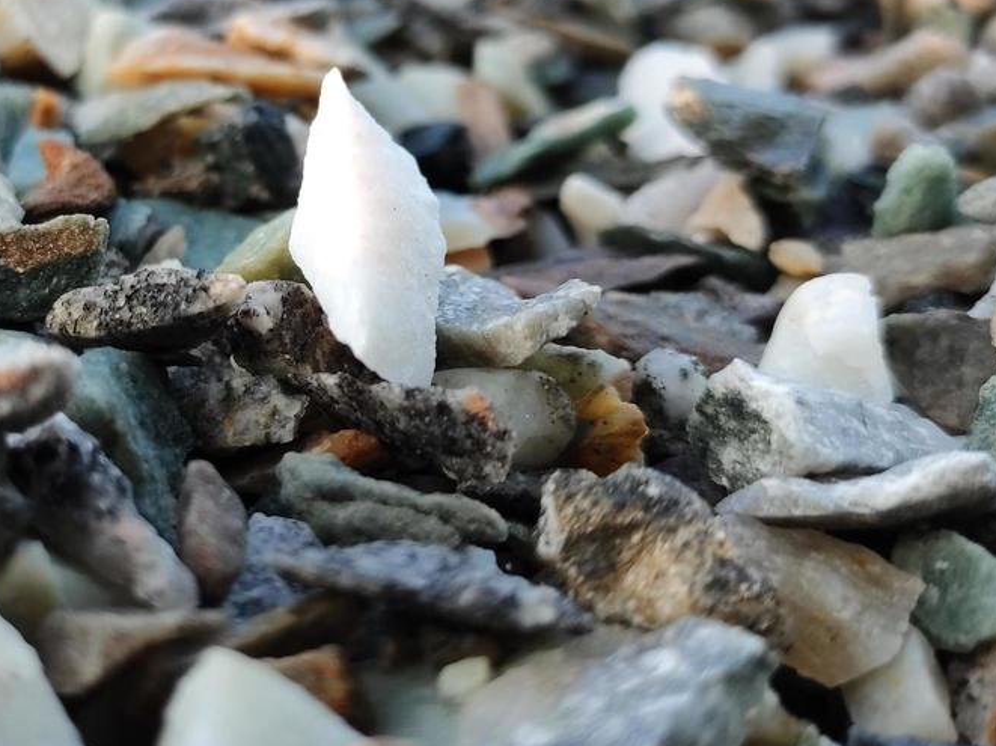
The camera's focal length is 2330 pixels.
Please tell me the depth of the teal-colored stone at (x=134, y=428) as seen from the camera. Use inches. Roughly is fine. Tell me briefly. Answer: Measured from the camera, the teal-colored stone at (x=134, y=428) is 5in away.
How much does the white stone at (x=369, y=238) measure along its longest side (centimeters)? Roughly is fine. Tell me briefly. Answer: Judging from the image, the white stone at (x=369, y=238) is about 2cm long.
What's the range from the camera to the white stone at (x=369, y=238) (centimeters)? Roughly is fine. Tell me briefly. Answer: The distance from the camera to the white stone at (x=369, y=238) is 13cm.
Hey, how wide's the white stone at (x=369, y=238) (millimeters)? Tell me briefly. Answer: The true width of the white stone at (x=369, y=238) is 9mm.
